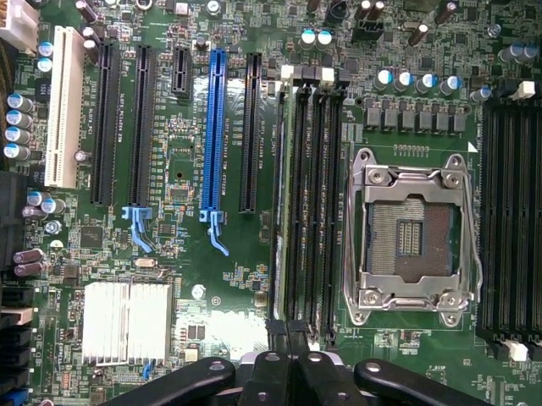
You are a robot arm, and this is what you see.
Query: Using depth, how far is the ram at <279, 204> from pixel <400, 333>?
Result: 10.5 cm.
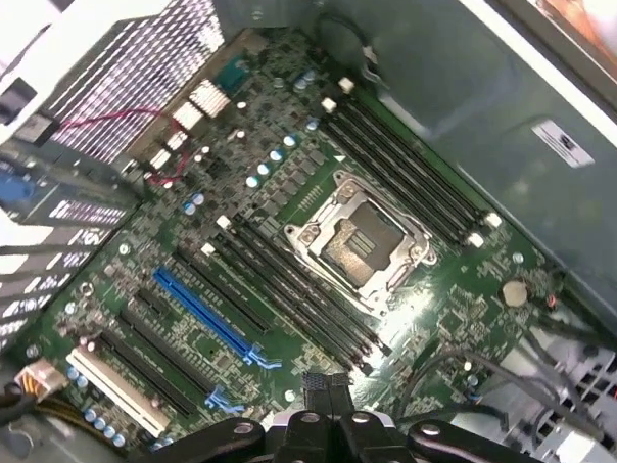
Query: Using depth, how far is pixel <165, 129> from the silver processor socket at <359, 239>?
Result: 16.3 cm.
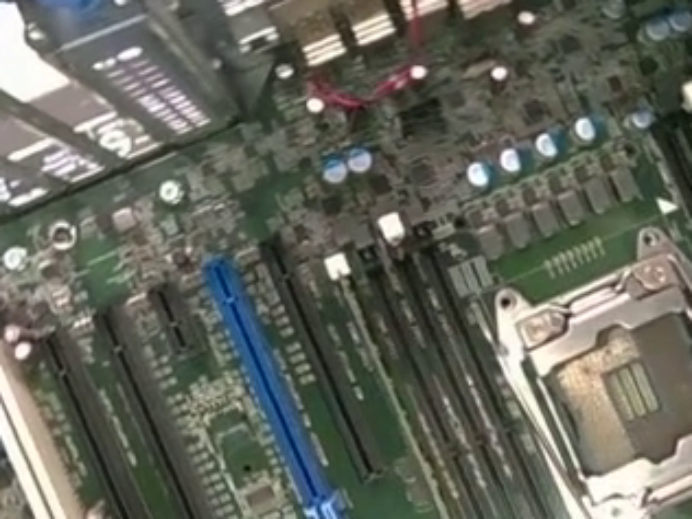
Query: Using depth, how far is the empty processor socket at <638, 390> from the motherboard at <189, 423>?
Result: 16.0 cm.
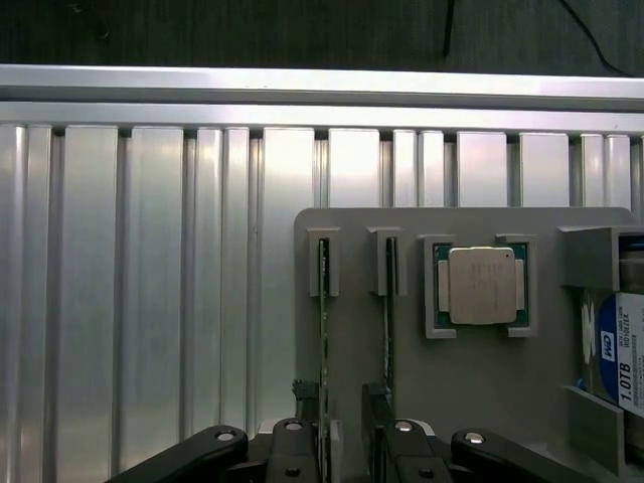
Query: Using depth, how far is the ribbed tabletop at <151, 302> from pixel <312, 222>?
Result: 10.7 cm.
